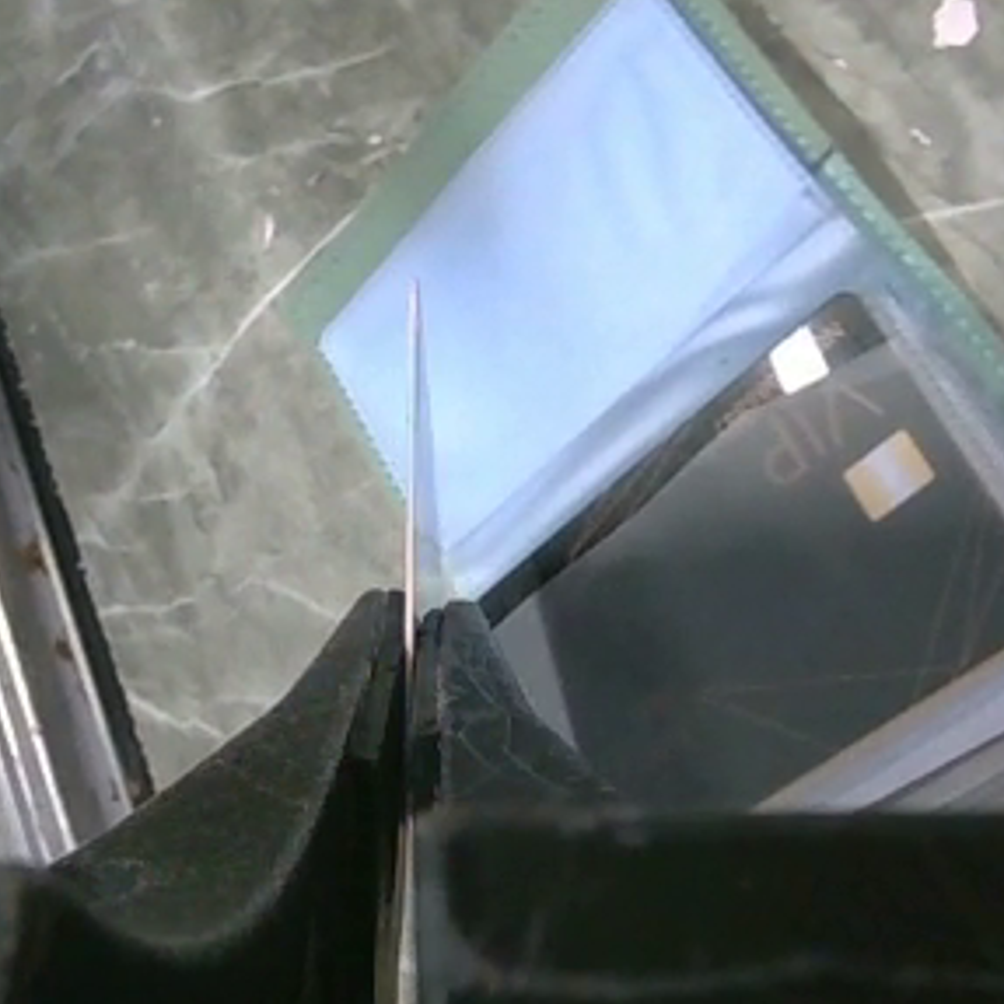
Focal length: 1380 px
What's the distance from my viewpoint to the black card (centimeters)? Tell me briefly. Measured from the camera, the black card is 19.3 centimeters away.
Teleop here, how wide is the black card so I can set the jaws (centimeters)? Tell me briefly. The black card is approximately 5.3 centimeters in width.
